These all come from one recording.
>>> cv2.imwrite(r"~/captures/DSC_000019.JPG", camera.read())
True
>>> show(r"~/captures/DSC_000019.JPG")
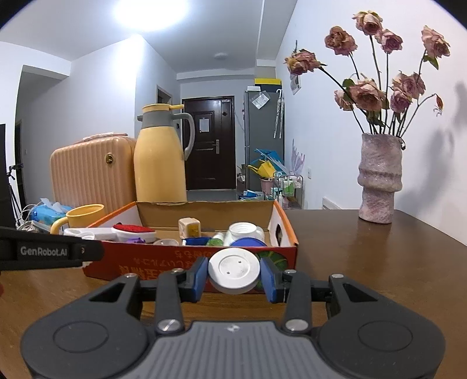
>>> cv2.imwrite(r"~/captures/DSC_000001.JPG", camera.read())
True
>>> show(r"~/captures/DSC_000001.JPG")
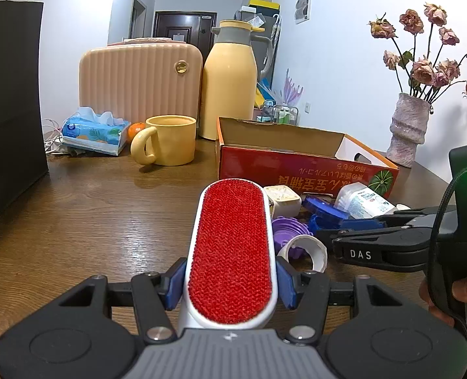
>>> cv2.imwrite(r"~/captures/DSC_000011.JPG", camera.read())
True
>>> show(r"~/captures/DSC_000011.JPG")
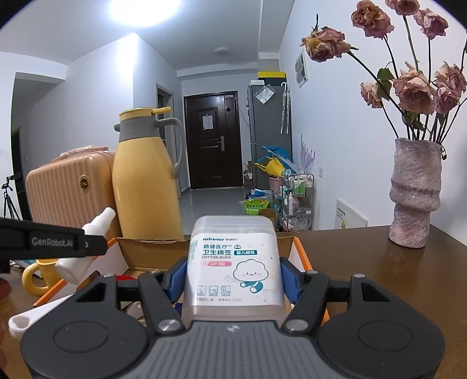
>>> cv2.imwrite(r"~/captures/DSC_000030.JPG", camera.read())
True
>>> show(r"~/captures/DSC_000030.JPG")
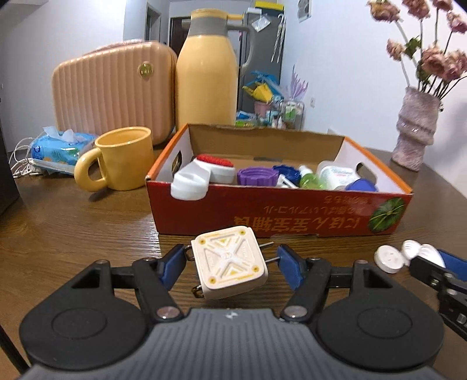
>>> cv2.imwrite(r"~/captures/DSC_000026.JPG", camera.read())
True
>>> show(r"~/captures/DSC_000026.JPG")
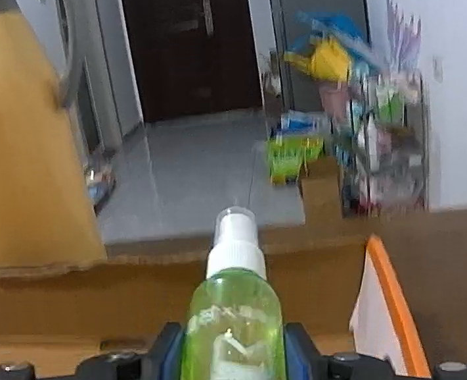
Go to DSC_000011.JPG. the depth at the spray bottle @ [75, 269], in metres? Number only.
0.14
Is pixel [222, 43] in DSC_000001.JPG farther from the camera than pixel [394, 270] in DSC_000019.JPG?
yes
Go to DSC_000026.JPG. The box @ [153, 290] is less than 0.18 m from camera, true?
no
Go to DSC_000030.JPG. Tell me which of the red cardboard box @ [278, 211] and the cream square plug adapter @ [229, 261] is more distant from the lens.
red cardboard box
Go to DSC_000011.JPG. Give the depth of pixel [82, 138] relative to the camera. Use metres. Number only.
2.42
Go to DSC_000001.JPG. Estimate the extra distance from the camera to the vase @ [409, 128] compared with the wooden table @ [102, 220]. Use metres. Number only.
0.35
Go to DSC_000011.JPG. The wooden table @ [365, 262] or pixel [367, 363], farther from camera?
wooden table @ [365, 262]
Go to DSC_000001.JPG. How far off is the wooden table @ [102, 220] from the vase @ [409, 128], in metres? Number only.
0.85
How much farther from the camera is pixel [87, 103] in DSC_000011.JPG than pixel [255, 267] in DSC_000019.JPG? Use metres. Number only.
2.13
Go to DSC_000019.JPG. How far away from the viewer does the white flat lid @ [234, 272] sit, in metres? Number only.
0.14
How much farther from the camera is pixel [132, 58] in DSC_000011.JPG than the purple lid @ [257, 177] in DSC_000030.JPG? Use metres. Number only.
1.83
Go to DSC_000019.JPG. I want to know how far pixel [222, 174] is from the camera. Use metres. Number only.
4.81
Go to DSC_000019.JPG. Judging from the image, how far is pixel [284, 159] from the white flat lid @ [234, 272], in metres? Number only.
3.04
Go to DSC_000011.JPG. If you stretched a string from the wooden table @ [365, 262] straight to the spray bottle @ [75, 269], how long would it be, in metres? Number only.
0.45
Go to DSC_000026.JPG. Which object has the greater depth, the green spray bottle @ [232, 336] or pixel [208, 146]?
pixel [208, 146]
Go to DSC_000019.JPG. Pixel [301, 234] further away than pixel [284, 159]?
no
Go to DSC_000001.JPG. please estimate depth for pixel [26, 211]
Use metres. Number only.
0.26
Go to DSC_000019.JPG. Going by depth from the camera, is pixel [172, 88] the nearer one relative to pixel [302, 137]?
no
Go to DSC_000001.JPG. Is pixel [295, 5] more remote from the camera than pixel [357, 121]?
yes
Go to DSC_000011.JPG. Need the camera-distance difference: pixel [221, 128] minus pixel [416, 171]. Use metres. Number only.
4.09
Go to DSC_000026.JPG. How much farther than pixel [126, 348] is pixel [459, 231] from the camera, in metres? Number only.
0.09
